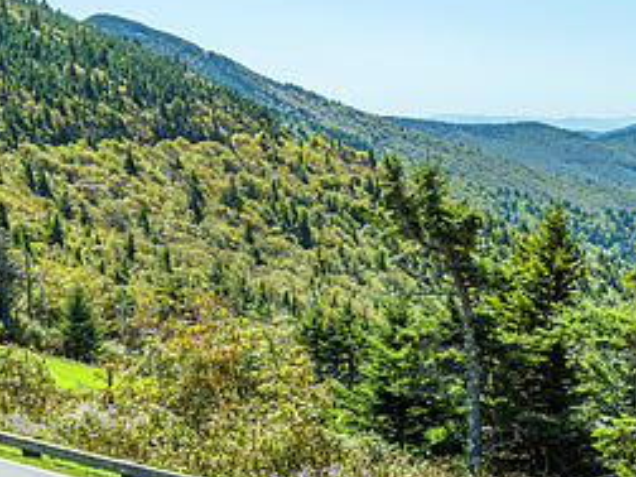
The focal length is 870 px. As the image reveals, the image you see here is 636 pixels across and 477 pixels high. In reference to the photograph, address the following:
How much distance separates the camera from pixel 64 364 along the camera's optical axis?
6433cm

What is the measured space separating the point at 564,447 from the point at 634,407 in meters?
5.36

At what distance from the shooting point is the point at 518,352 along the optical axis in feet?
85.6

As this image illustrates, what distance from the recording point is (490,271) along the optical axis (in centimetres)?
2618

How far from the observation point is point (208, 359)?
97.4ft

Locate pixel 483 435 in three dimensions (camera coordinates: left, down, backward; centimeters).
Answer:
(-521, 611, -2710)

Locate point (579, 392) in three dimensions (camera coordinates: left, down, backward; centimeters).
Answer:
(-758, 443, -2495)

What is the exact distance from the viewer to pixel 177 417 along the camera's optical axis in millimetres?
24456

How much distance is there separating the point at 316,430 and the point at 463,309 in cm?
669

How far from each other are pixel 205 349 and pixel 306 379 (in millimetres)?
5936

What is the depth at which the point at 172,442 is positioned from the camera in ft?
72.5

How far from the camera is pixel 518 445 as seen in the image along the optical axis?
2713cm

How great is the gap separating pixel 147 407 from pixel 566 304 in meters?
12.9

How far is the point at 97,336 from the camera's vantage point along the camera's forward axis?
78.8m

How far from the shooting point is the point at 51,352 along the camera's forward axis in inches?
2962

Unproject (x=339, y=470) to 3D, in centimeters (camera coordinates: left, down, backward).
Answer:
(-54, 529, -2005)
